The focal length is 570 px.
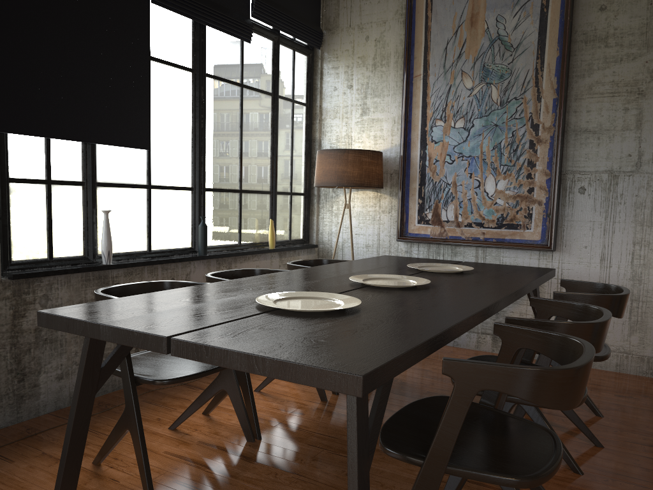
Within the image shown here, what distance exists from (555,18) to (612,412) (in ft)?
11.7

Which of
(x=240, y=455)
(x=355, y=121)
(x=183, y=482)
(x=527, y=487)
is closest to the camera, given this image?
(x=527, y=487)

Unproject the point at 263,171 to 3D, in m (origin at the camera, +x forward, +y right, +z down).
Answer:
(6.00, -0.67, -0.97)

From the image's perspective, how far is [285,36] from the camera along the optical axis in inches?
241

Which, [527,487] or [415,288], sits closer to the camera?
[527,487]

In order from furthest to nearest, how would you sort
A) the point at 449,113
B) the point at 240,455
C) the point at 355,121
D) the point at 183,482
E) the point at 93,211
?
the point at 355,121 > the point at 449,113 > the point at 93,211 > the point at 240,455 > the point at 183,482

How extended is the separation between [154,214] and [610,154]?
4134mm

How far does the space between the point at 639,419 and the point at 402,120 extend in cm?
362

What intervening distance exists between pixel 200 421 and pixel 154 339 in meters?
1.92

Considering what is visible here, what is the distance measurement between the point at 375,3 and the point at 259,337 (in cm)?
526

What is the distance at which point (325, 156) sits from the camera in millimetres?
5866

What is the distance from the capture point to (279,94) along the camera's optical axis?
6.14m

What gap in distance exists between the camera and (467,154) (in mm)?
5812

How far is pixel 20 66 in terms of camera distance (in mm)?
3592

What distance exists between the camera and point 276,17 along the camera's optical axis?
5777 millimetres

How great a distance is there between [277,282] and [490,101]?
334cm

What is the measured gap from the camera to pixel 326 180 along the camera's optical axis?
19.2 feet

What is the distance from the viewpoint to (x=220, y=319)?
95.6 inches

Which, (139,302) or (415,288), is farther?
(415,288)

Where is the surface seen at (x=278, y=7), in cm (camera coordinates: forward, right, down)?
(580, -49, -262)

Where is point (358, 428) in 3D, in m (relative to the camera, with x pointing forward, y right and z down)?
(1.90, 0.11, 0.55)

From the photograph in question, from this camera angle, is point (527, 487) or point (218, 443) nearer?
point (527, 487)

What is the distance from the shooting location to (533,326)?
269 cm
